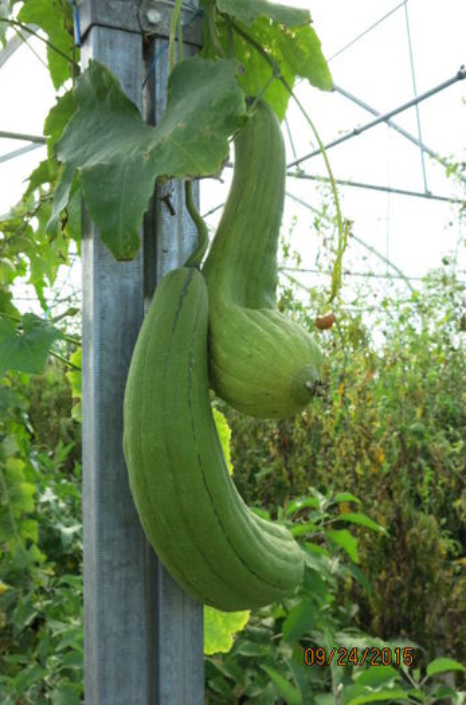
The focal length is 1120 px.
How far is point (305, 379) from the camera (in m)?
1.066
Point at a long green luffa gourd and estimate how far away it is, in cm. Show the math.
Position in the image: (194, 463)
Endpoints: (161, 281), (234, 608)
Span in pixels = √((234 − 161)² + (608 − 281)²) = 335 px
Actual span ≈ 32.2 cm
Depth = focal length × actual span / span in pixels = 1120 × 32.2 / 335 = 107.7 cm
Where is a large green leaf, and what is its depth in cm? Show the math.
Position in the image: (144, 147)
Endpoints: (50, 222), (235, 69)
Span in pixels = √((235 − 50)² + (222 − 69)²) = 240 px
Actual span ≈ 21.8 cm
Depth = focal length × actual span / span in pixels = 1120 × 21.8 / 240 = 101.7 cm
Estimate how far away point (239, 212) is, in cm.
117.9
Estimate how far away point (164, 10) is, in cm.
117.7
